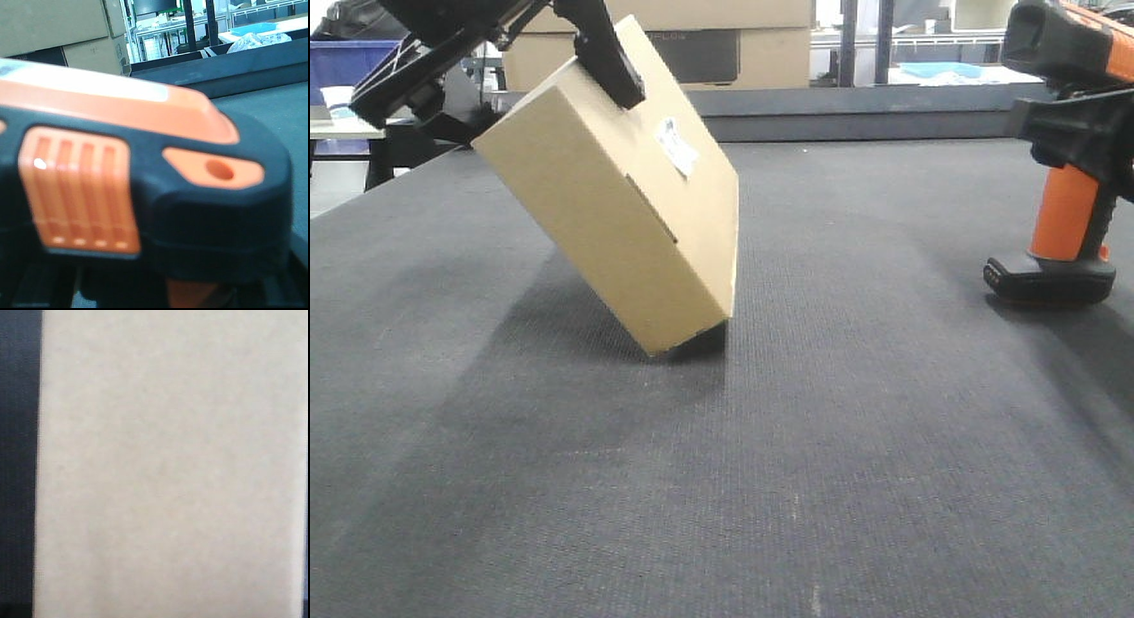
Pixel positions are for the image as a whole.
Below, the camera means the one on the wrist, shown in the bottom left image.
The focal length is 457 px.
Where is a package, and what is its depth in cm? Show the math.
Pixel: (168, 511)
Edges: (35, 516), (305, 523)
Span in pixels = sqrt((305 - 35)**2 + (523 - 516)**2) = 270 px
Real span ~ 4.3 cm
Depth = focal length * real span / span in pixels = 457 * 4.3 / 270 = 7.3 cm
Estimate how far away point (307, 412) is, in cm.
7.5
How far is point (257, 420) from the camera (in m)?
0.072
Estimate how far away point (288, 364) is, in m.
0.074
